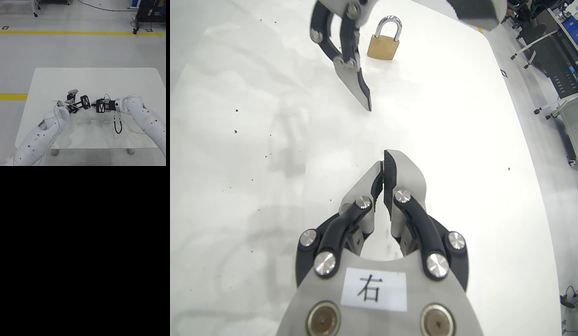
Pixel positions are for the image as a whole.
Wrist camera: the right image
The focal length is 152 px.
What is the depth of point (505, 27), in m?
2.645
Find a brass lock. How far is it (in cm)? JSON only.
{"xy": [385, 46], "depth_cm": 24.0}
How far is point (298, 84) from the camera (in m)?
0.200
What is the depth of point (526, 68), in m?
2.258
